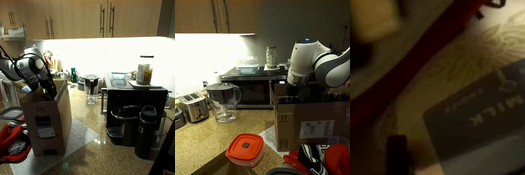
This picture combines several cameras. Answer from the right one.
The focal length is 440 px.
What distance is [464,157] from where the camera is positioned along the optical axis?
0.169 metres

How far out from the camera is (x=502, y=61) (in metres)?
0.194

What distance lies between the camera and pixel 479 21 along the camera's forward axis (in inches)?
8.43

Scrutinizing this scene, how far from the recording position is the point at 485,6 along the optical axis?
219 mm

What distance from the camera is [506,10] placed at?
0.215 metres

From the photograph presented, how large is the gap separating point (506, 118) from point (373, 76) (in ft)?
0.232

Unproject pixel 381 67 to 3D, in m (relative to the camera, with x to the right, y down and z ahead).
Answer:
(-0.027, -0.009, 0.210)

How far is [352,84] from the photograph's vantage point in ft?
0.689

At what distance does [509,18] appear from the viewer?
21.1cm

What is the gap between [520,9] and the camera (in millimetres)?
214

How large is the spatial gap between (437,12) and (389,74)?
1.48 inches

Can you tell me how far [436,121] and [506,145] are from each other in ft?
0.098

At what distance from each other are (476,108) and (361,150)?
79 millimetres

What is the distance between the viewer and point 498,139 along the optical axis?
0.558ft

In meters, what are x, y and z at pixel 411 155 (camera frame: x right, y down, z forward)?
(-0.011, 0.027, 0.174)

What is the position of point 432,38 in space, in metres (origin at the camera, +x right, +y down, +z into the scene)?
(-0.003, -0.023, 0.211)
